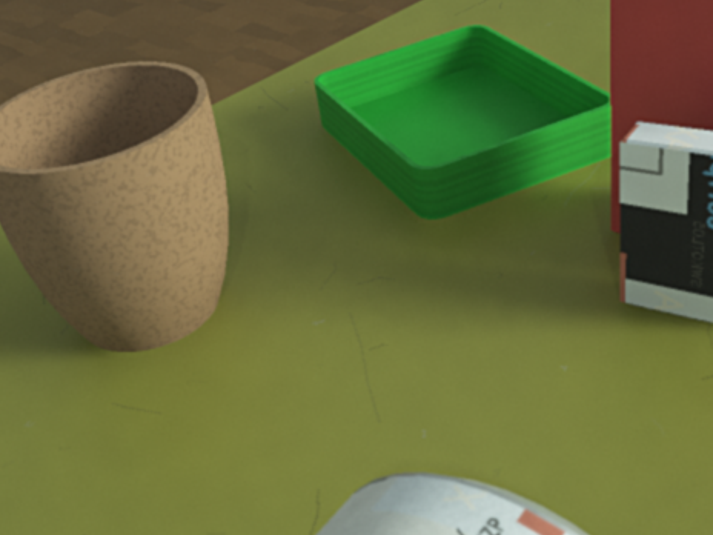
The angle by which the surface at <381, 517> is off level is 24°.
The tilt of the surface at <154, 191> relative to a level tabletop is 88°.
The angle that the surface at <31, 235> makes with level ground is 87°.
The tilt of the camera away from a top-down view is 57°.
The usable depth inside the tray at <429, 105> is 0.018m.
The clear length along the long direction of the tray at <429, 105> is 0.101m.
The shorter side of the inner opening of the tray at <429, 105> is 0.077m.
